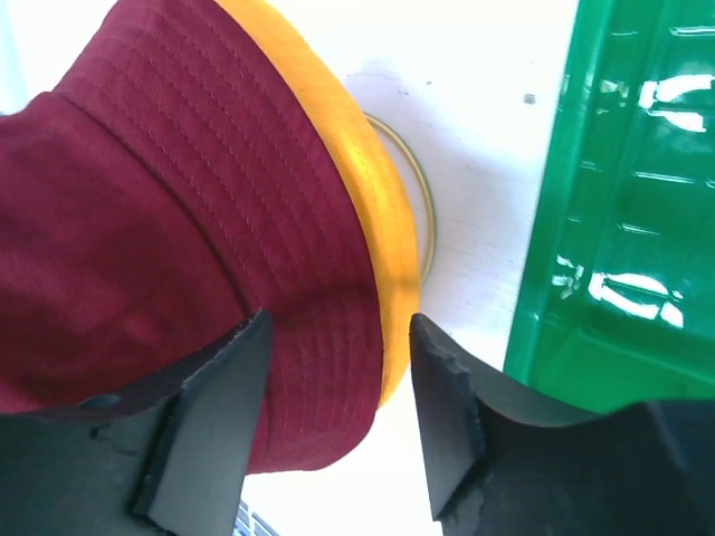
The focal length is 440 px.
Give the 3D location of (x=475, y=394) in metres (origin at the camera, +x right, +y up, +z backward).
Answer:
(0.022, -0.023, -0.082)

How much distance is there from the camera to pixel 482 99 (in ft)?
0.72

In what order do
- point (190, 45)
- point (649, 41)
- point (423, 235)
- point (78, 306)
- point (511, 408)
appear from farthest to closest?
1. point (423, 235)
2. point (649, 41)
3. point (190, 45)
4. point (78, 306)
5. point (511, 408)

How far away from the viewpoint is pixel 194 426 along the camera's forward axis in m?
0.08

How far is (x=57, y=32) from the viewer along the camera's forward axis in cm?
50.3

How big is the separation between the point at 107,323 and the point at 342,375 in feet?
0.29

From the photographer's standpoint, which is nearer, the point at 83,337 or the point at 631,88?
the point at 83,337

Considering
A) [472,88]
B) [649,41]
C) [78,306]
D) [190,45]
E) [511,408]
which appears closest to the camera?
[511,408]

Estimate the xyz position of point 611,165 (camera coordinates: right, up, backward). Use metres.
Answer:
(0.109, 0.047, -0.186)

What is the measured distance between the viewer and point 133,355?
130mm

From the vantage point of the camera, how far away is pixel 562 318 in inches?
7.69

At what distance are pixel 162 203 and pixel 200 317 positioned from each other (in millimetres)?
39

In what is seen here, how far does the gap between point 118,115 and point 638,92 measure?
19.6 cm

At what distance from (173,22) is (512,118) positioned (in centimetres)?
15.4

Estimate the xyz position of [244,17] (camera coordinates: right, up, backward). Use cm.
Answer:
(-3.8, 8.6, -14.4)

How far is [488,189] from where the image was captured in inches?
9.14

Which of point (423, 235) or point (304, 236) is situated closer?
point (304, 236)

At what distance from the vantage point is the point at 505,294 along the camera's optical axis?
0.24 meters

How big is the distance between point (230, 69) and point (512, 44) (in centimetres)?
13.6

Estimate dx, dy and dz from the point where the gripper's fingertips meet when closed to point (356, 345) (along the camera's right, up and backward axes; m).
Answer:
(0.006, -0.012, -0.024)

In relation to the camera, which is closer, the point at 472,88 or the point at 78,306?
the point at 78,306

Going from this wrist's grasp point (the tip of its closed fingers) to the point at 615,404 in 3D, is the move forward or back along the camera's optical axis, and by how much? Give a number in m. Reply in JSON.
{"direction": "forward", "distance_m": 0.031}

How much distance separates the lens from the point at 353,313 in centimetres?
16.8

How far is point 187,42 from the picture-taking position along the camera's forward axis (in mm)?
143

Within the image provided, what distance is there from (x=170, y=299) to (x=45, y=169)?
2.19 inches

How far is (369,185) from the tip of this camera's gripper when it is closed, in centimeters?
5.0

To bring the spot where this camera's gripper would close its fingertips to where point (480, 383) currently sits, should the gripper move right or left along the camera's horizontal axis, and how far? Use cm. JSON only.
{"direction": "right", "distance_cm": 3.1}
